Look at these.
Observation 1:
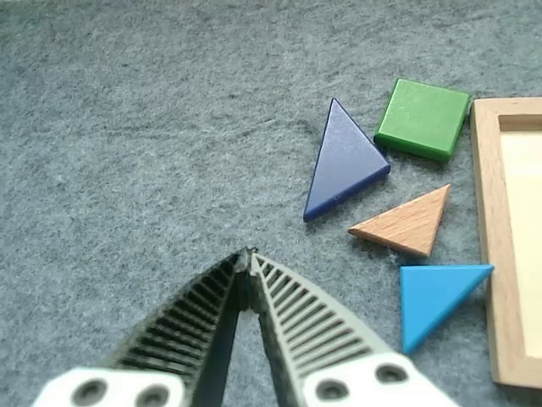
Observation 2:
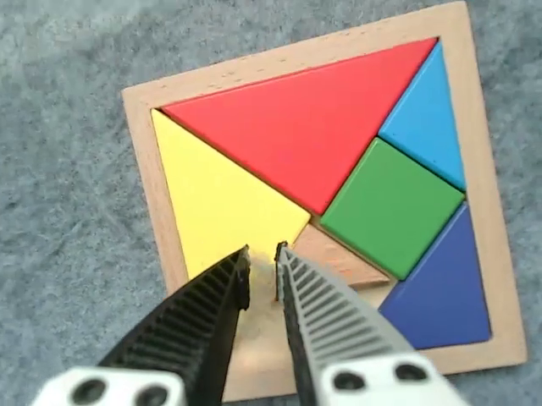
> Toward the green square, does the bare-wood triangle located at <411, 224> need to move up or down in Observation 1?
up
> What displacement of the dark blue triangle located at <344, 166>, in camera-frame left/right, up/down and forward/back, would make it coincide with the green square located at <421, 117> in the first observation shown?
right 3.5 centimetres, up 2.3 centimetres and forward 0.1 centimetres
